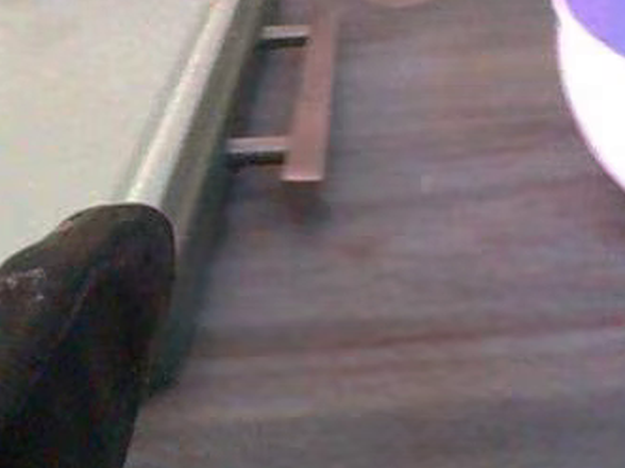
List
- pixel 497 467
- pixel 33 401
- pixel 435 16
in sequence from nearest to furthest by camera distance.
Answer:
1. pixel 33 401
2. pixel 497 467
3. pixel 435 16

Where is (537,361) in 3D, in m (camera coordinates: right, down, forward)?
(0.053, 0.030, 0.179)

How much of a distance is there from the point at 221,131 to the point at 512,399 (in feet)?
0.40

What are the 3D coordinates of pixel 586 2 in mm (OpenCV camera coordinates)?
(81, -68, 219)

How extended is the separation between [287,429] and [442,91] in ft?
0.51

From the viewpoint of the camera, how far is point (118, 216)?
0.09 metres

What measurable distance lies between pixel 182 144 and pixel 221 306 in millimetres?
54

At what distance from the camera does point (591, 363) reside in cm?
17.6

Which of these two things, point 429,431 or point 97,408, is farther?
point 429,431

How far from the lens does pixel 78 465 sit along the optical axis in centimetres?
7.4

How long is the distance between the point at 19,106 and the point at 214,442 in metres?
0.14

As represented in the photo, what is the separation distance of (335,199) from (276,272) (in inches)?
1.38

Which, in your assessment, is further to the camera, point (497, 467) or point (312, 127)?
point (312, 127)

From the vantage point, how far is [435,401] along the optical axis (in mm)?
173

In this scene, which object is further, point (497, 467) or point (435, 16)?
point (435, 16)

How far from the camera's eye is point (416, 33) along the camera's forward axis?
321 millimetres

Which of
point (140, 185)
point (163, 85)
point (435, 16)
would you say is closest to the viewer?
point (140, 185)

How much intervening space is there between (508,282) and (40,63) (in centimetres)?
18.5

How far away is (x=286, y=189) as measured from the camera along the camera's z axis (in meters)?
0.22

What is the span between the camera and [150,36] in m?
0.29

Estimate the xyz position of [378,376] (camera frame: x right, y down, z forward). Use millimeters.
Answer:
(16, 33, 180)

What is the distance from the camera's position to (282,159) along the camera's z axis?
0.24 metres

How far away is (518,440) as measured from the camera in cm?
16.3
